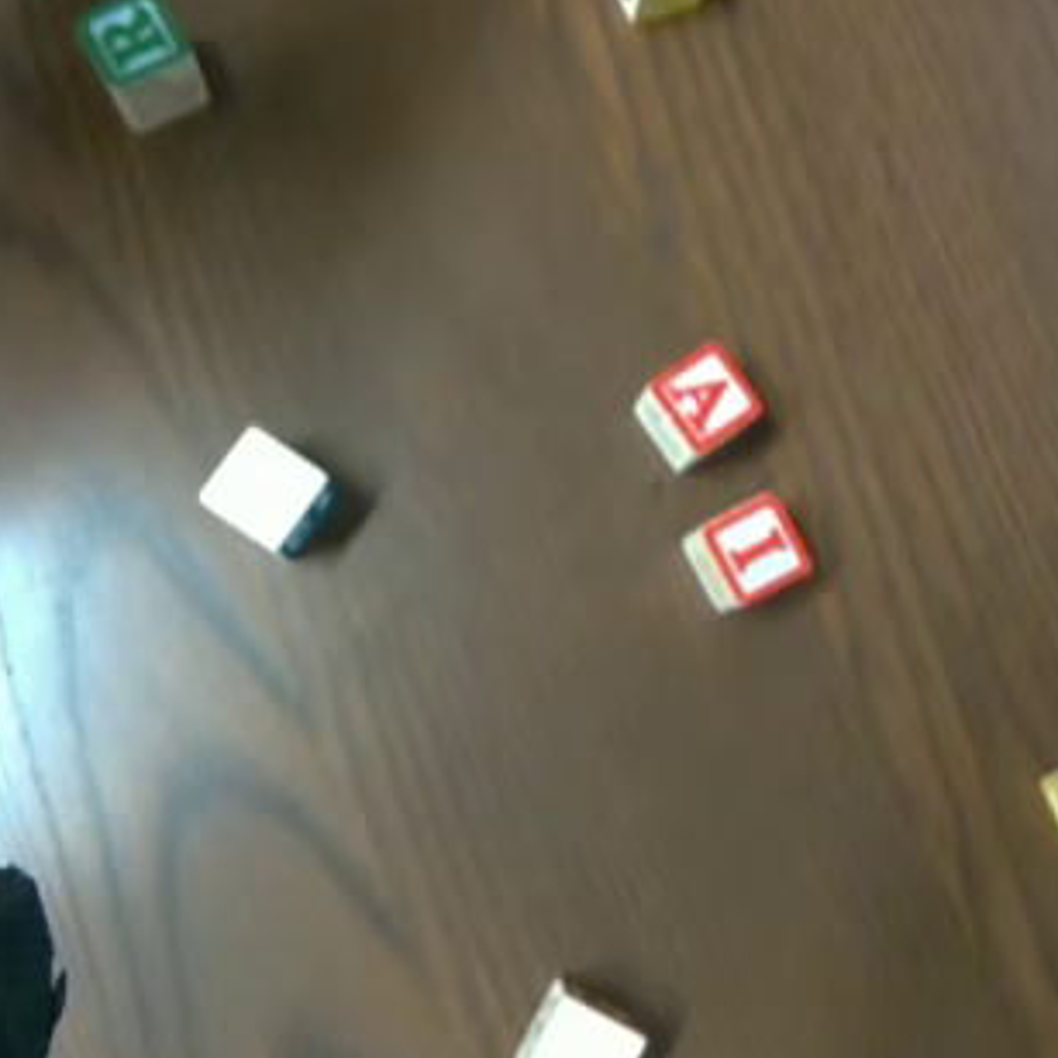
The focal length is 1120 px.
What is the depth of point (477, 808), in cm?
38.3
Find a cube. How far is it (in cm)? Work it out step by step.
Location: (139, 49)
Endpoints: (106, 81), (184, 37)
Size in the image = sqrt((184 - 106)^2 + (81 - 37)^2) = 90 px
Physical size: about 3.0 cm
Distance from the camera = focal length * physical size / size in the image = 1120 * 3.0 / 90 = 37.3 cm
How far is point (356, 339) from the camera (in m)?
0.401
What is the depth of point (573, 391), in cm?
40.7
